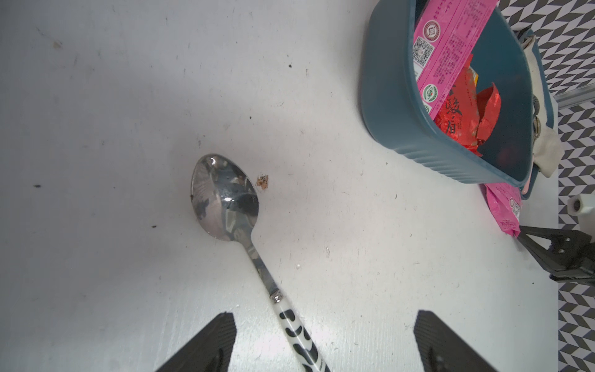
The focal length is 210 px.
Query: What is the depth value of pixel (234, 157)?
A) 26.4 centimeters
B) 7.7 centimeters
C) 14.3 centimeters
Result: C
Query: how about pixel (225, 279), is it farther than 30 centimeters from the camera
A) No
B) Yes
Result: A
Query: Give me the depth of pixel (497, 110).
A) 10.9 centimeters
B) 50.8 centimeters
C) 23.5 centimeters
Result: C
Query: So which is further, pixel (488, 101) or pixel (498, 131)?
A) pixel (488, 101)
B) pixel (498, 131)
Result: B
